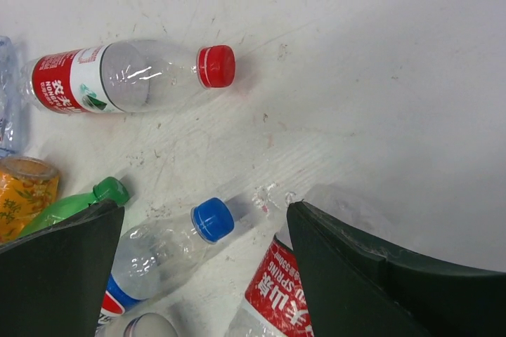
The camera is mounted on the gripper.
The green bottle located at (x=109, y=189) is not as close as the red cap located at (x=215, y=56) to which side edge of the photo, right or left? Right.
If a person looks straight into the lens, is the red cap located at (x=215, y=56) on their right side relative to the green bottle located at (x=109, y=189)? No.
